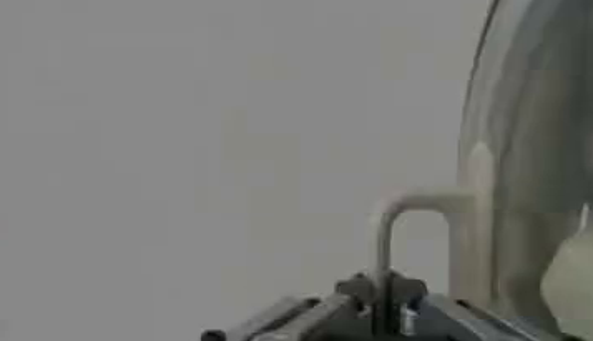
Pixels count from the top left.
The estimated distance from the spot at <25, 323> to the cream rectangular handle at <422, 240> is 31.6 cm.
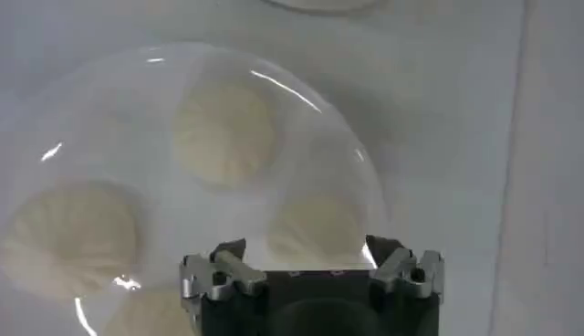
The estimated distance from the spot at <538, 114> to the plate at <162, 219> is 39.3 cm.
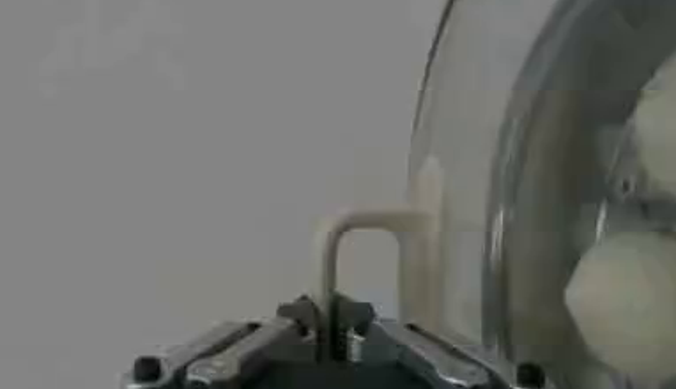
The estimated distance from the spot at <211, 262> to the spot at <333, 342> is 29.9 cm.
